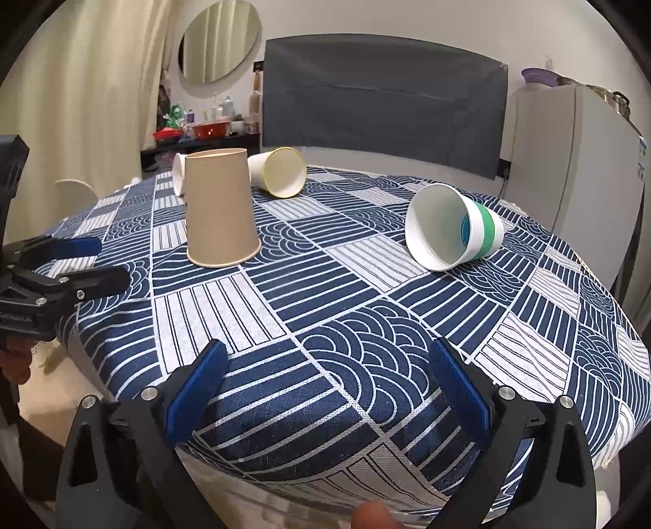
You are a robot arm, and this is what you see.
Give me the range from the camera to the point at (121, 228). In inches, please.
About 10in.

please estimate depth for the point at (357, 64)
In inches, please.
The point at (357, 64) sits about 32in away.

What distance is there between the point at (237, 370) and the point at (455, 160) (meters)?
The distance is about 1.17m.

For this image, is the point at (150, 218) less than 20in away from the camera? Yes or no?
yes

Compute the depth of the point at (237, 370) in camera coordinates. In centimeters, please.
Close to 11cm.

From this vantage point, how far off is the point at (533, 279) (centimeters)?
Maybe 21cm.

